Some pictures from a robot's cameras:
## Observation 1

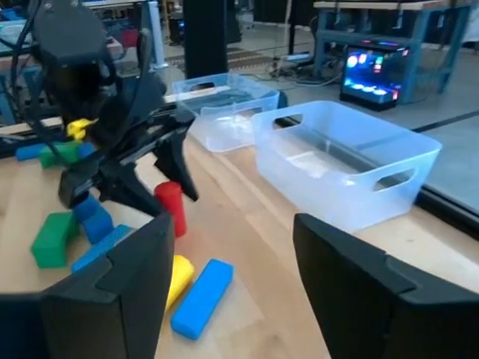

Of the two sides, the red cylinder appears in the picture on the left.
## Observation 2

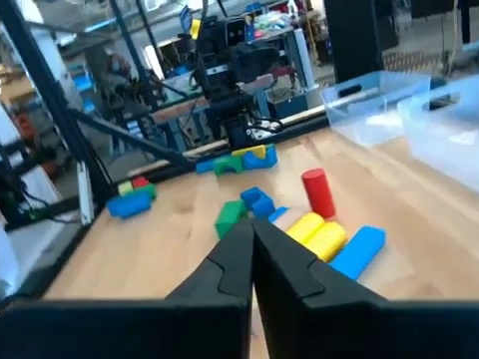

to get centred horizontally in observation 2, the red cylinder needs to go left.
